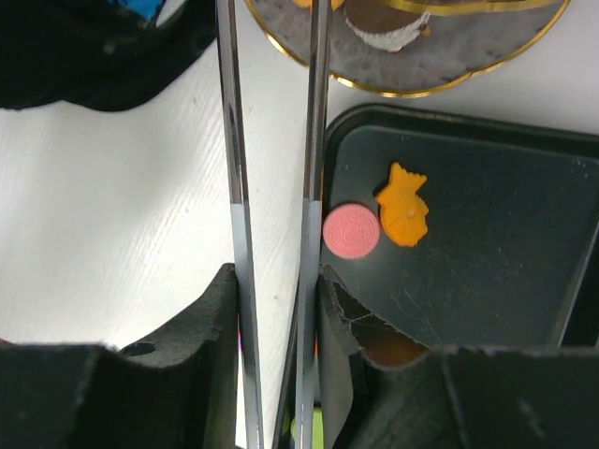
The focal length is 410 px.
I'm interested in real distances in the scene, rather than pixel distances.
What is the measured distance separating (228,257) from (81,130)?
153 mm

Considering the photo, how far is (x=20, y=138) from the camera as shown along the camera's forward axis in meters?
0.313

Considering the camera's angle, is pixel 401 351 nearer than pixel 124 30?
Yes

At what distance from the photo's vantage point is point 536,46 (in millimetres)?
295

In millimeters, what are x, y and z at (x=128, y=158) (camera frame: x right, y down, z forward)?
(-136, -52, 316)

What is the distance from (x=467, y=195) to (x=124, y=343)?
0.314m

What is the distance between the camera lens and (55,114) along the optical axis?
12.15 inches

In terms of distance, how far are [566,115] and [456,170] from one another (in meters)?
0.088

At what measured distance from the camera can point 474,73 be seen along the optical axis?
0.269 m

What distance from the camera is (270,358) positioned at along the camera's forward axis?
13.93 inches

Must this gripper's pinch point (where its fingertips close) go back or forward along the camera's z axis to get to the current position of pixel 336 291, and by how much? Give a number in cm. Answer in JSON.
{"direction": "back", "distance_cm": 3.7}

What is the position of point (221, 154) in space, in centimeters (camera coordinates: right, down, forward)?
(-6.1, -5.4, 31.4)

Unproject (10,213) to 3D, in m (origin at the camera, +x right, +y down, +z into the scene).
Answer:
(-0.242, -0.009, 0.327)

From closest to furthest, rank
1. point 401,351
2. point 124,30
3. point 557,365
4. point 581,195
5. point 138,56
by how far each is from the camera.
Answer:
1. point 557,365
2. point 401,351
3. point 124,30
4. point 138,56
5. point 581,195

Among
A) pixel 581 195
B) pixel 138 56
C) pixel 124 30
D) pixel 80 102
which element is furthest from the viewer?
pixel 581 195

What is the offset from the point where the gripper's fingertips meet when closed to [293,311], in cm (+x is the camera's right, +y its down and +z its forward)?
(0.2, 5.5, 18.7)

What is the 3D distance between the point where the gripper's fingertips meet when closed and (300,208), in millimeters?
177

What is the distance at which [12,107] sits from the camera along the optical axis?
27.0cm

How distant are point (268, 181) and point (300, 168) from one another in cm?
2.7

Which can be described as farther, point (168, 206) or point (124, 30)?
point (168, 206)

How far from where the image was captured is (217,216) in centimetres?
32.6

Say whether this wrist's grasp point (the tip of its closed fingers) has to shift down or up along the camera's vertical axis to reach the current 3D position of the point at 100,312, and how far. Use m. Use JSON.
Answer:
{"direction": "down", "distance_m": 0.060}

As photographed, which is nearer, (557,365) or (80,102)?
(557,365)

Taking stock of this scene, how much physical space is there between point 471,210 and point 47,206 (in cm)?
34.3

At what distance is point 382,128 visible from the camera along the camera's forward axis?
1.009 ft

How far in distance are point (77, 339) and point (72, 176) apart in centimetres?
14.4

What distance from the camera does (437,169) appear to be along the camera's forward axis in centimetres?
31.4
